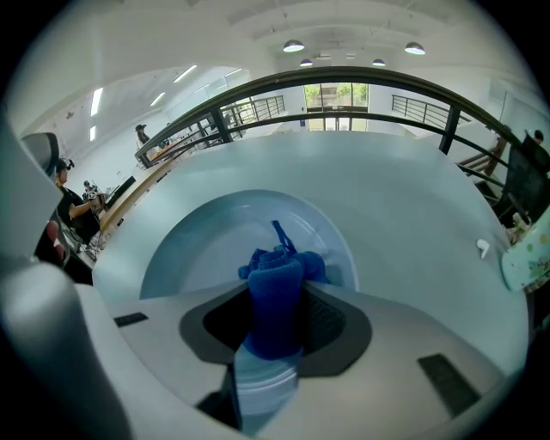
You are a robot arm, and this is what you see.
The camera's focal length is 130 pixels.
Camera distance of pixel (323, 209)? Use cm. A rough figure will do. -> Roughly 19 cm
Quick one: depth of pixel (252, 197)? Use cm. A rough figure will do. -> Roughly 20 cm
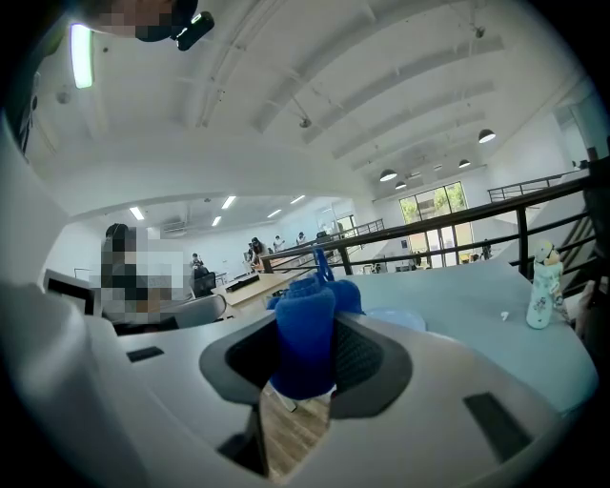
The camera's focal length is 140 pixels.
Camera distance of pixel (210, 263)? Use cm. A rough figure will do. -> Roughly 535 cm
Quick one: depth of pixel (274, 138)? Use cm. A rough figure will do. -> Roughly 296 cm
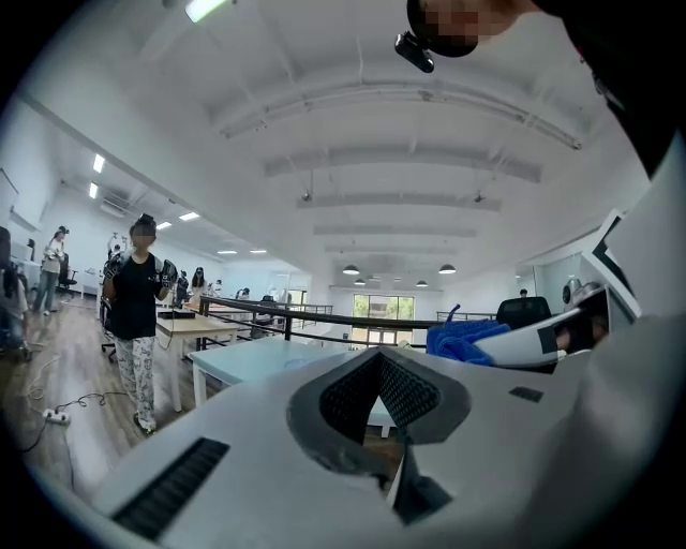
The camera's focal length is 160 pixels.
Camera distance of pixel (301, 283)? Use cm. A rough figure will do. -> Roughly 613 cm
Quick one: depth of pixel (399, 242)? Use cm. A rough figure will do. -> Roughly 575 cm
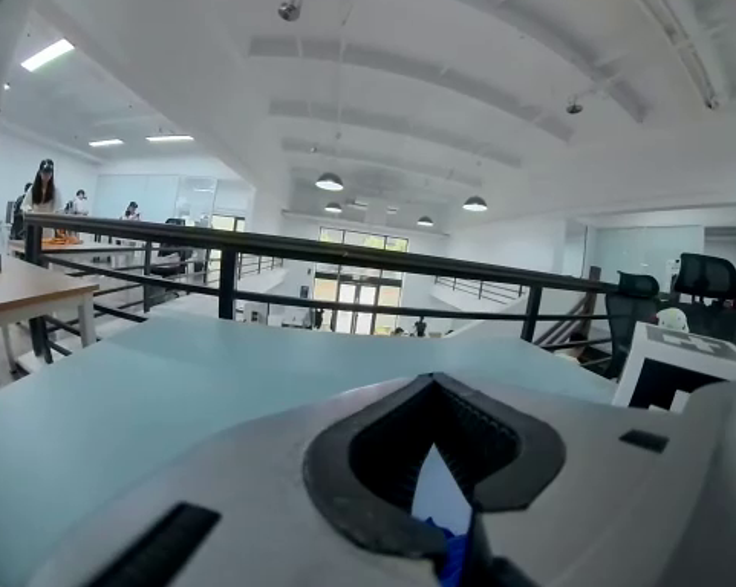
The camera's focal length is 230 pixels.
Camera distance of pixel (479, 115)? Use cm. A rough figure will do. -> Roughly 308 cm
Quick one: depth of pixel (472, 182)? Use cm. A rough figure will do. -> Roughly 531 cm
